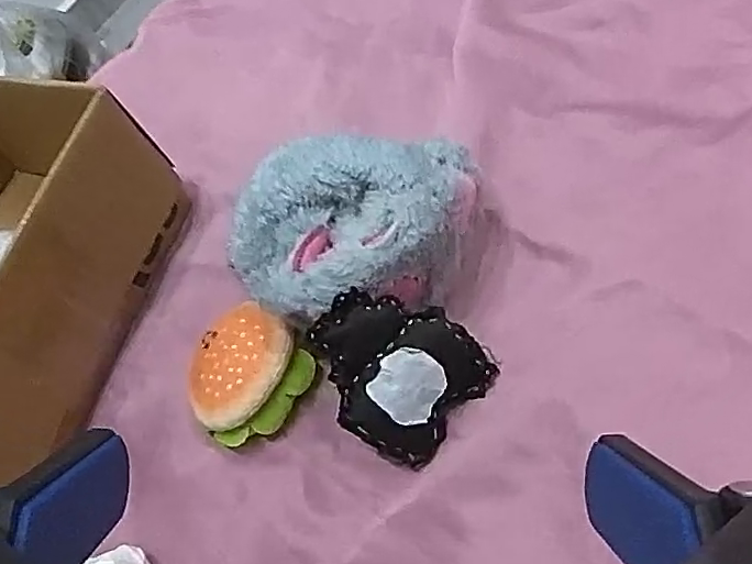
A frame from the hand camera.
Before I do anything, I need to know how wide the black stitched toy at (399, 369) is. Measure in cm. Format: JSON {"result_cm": 5.9}
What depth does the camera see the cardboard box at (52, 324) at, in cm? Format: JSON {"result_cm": 33.9}
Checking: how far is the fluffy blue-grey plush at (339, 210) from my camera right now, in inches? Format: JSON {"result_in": 12.1}
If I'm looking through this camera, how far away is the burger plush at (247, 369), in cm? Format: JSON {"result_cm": 31.9}
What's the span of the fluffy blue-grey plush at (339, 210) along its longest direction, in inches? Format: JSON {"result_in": 3.5}
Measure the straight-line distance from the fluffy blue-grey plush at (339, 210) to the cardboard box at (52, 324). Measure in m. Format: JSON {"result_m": 0.139}
